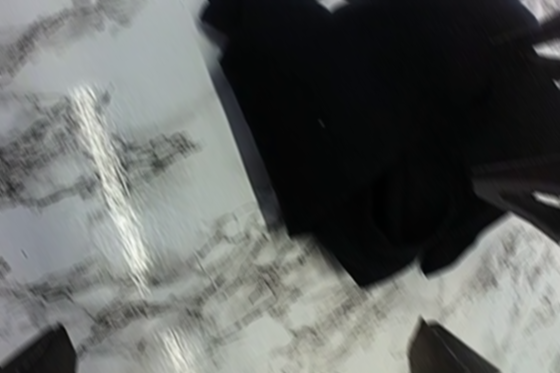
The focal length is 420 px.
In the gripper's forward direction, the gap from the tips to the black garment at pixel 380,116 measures 125 mm.
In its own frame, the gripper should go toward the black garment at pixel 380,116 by 69 mm right and 12 mm up.
